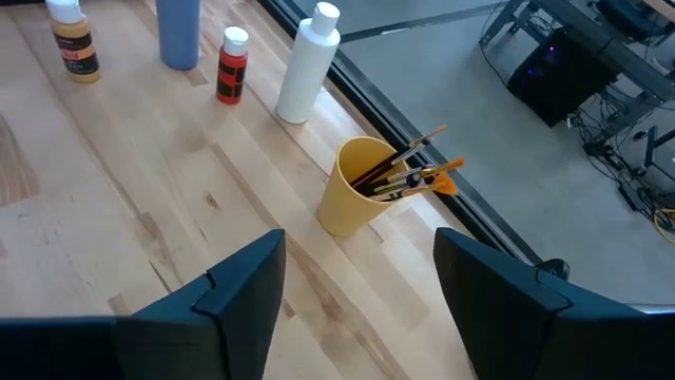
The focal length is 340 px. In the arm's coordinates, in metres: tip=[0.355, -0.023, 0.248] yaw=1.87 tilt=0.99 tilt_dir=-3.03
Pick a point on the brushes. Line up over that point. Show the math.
Brushes: at (406, 170)
Going straight down, the gripper lands at: (270, 361)
Offset right in the image ≈ 0.104 m
Offset up in the image ≈ 0.160 m
Image right, in the arm's axes = (cos(yaw), sin(yaw)) = (cos(1.87), sin(1.87)) = (-0.295, 0.956)
Image up, in the arm's axes = (-sin(yaw), cos(yaw)) = (-0.956, -0.295)
Move = offset right × image right + offset up × image up = 0.104 × (-0.295, 0.956) + 0.160 × (-0.956, -0.295) = (-0.184, 0.052) m
Goal = tip + move = (0.355, -0.023) + (-0.184, 0.052) = (0.171, 0.029) m
Length of the move = √((-0.184)² + 0.052²) = 0.191 m
Lined up to begin with (within 0.02 m)? 0.191 ≥ 0.02, so no
